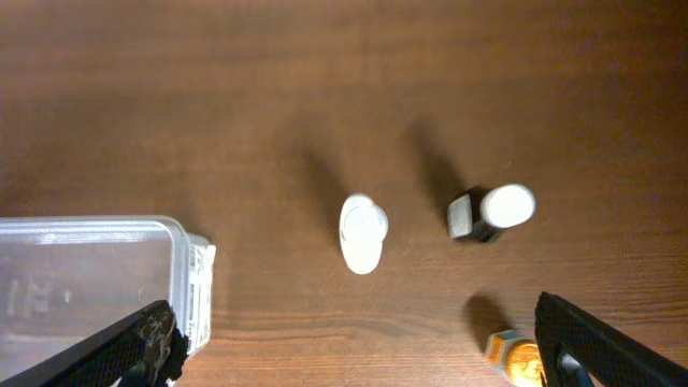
Which vertical direction in the frame gets the small yellow jar over to the white cap located at 489,211?
[1] down [2] up
[2] up

Is the white bottle more than 50 millimeters in width?
[1] Yes [2] No
[2] No

left or right: which way does the small yellow jar go to reach the white bottle?
[1] left [2] right
[1] left

To get the white bottle to the small yellow jar, which way does it have to go in the frame: down or up?
[1] down [2] up
[1] down

In the picture, is the white cap located at 489,211 further left or further right than the white bottle?
[1] left [2] right
[2] right

